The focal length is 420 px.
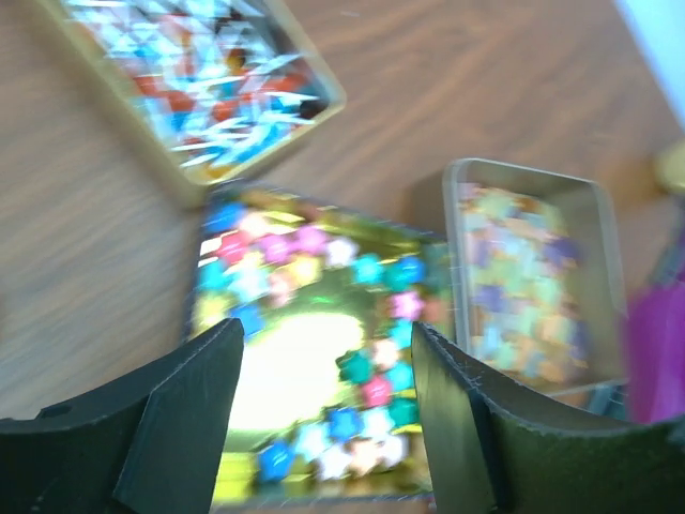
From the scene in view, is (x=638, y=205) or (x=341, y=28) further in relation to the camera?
(x=638, y=205)

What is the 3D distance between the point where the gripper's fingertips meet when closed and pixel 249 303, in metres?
0.132

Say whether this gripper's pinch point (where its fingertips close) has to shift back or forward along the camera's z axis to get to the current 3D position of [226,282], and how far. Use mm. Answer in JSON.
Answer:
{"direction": "forward", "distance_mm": 114}

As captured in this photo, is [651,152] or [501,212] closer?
[501,212]

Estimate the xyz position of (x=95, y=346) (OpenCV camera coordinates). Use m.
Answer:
(-0.145, 0.049, 0.236)

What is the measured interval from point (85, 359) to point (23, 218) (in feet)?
0.280

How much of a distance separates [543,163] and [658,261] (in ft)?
0.750

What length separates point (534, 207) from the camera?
1.351ft

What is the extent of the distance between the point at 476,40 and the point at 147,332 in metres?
0.413

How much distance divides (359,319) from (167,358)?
0.208m

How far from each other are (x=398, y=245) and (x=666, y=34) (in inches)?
24.32

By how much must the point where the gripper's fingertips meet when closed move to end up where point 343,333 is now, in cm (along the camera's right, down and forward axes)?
(0.4, 2.7, 14.8)

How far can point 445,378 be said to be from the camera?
0.326ft

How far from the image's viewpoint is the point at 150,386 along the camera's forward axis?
85 mm

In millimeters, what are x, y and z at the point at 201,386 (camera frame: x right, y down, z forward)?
(-37, 32, 105)

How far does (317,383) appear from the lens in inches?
11.07

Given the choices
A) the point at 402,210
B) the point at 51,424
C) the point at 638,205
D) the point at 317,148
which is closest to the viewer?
the point at 51,424

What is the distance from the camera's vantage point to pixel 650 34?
627 mm

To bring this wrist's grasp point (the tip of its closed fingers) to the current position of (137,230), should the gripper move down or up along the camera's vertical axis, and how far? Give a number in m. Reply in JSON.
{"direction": "up", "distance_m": 0.043}

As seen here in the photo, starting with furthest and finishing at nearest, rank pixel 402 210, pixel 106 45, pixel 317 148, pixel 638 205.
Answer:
1. pixel 638 205
2. pixel 402 210
3. pixel 317 148
4. pixel 106 45

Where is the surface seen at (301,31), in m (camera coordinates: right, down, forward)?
(-0.039, -0.183, 0.332)

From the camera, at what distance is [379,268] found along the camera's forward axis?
31.2cm

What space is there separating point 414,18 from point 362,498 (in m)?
0.406

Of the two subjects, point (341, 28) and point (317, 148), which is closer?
point (317, 148)

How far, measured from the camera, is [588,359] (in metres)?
0.397

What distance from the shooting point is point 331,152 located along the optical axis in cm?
32.8

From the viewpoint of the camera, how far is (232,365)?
0.134 metres
